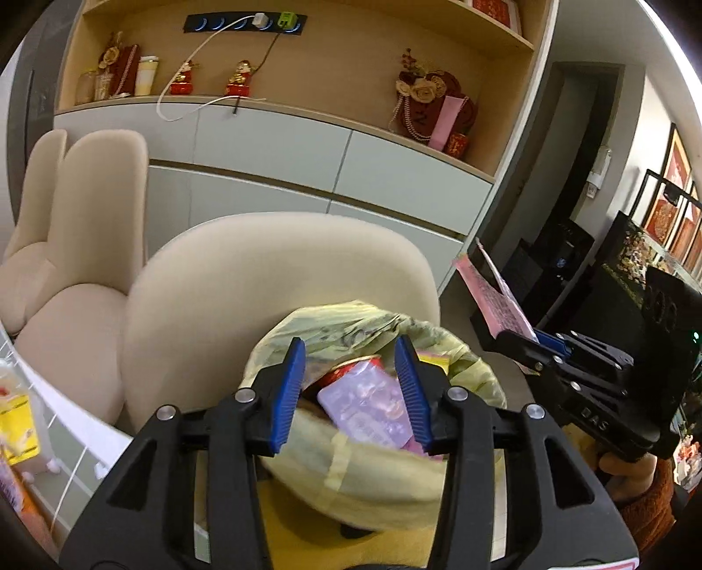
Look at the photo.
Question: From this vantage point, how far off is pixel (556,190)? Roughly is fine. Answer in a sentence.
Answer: The depth at pixel (556,190) is 6 ft.

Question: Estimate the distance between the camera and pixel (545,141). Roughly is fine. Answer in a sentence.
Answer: The camera sees pixel (545,141) at a depth of 5 ft.

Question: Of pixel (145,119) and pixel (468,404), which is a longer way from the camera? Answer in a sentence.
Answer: Between pixel (145,119) and pixel (468,404), the more distant from the lens is pixel (145,119).

